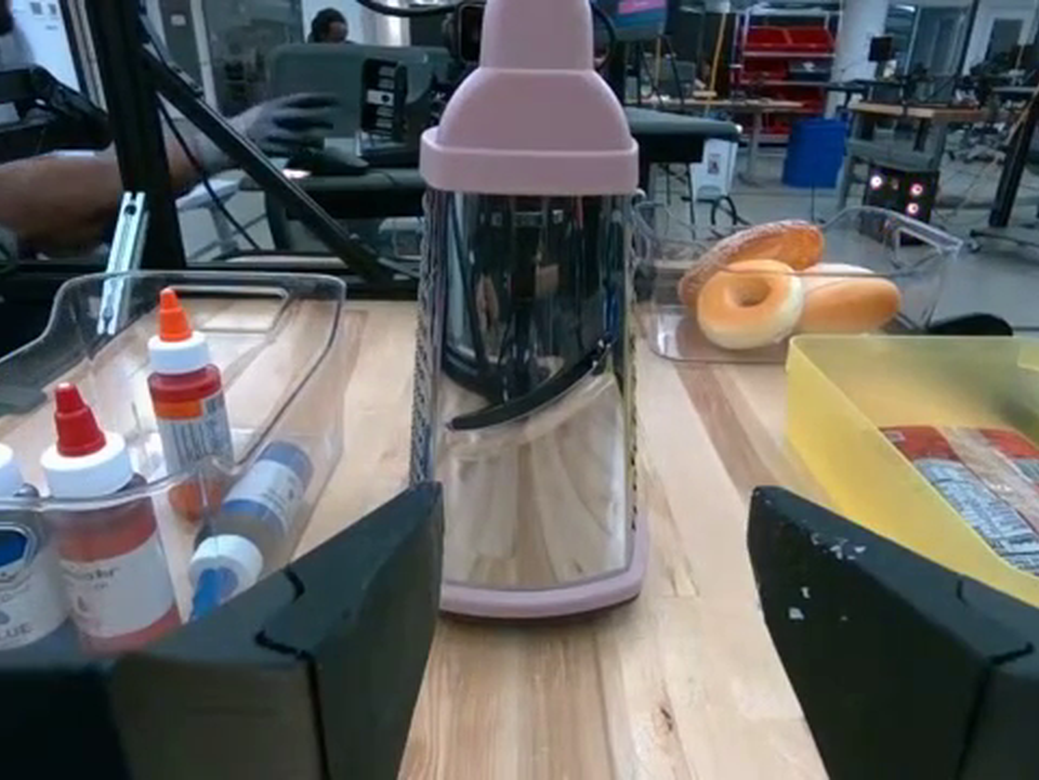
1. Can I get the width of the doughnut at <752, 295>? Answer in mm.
Approximately 86 mm.
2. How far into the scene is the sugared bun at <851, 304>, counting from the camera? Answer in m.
Estimated at 0.605 m.
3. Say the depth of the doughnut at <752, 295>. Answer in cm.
Approximately 60.8 cm.
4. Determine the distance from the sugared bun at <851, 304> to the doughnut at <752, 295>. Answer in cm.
About 8.6 cm.
